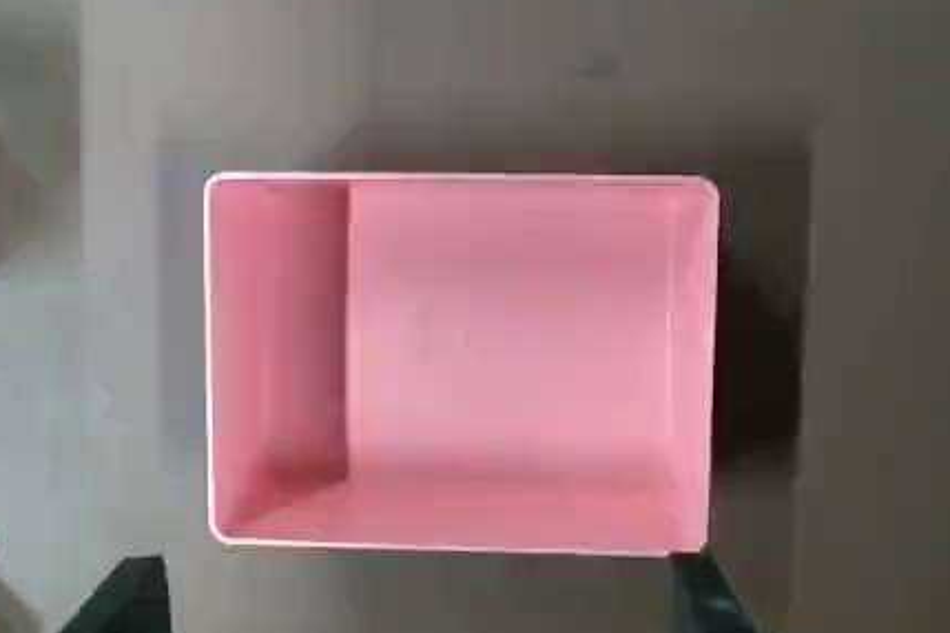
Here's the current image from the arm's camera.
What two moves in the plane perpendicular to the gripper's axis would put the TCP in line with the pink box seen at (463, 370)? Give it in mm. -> right: 1 / down: 63
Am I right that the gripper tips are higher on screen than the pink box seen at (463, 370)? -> no
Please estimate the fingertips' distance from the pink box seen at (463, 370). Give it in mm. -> 408
